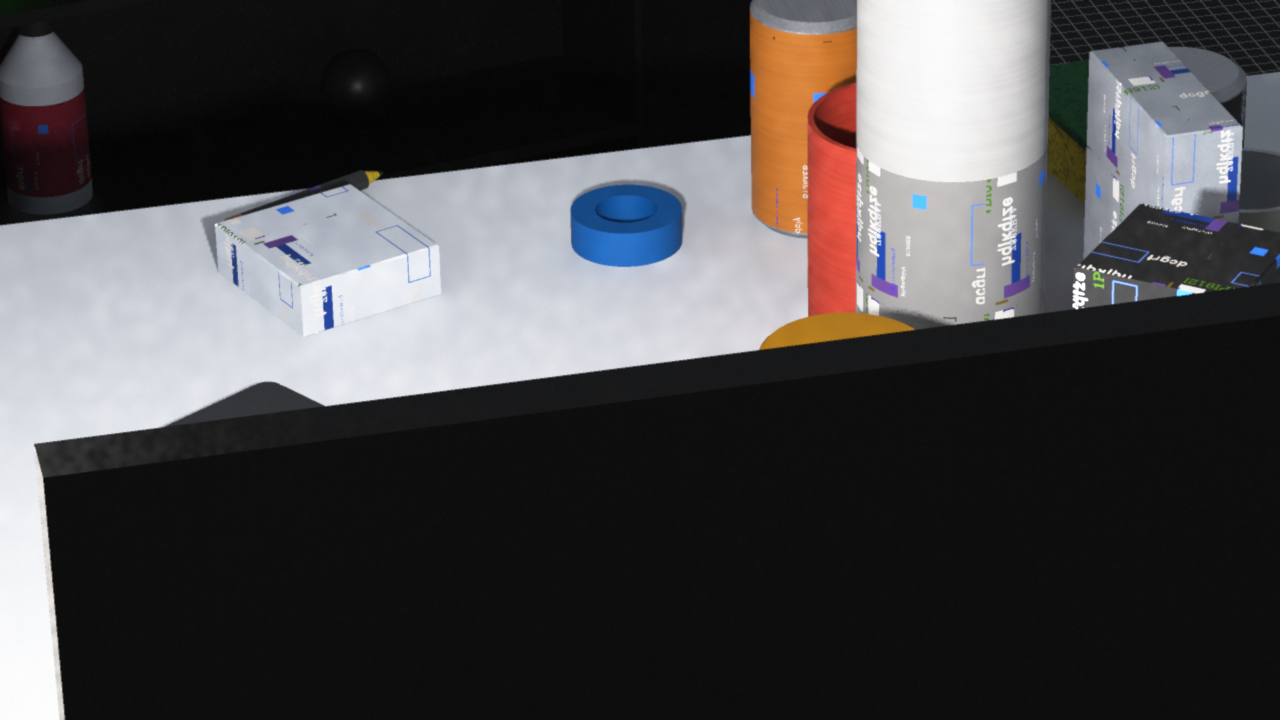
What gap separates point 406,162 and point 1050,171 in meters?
1.296

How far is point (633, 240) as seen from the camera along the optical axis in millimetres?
2384

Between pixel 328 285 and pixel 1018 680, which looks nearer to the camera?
pixel 1018 680

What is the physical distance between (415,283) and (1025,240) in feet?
1.175

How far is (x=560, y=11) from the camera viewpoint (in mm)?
3866

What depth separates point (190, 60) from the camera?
3.745 metres

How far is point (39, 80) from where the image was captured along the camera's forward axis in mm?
3583

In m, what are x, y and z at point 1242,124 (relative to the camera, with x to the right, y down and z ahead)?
(0.296, -0.116, 2.297)

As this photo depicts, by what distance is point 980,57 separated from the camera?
6.849 ft

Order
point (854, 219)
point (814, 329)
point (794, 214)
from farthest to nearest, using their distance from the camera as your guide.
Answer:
point (794, 214), point (854, 219), point (814, 329)

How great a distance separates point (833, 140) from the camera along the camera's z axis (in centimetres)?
231.5

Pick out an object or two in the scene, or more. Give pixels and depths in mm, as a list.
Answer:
- box (328, 259): 2341 mm

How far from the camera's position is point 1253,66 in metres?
4.328

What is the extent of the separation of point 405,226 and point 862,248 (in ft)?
0.999

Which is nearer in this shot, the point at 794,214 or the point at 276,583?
the point at 276,583

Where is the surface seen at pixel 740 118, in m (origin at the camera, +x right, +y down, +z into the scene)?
(0.079, -0.189, 3.656)

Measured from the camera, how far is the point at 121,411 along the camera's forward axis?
2263 millimetres

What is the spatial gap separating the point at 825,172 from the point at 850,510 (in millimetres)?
920
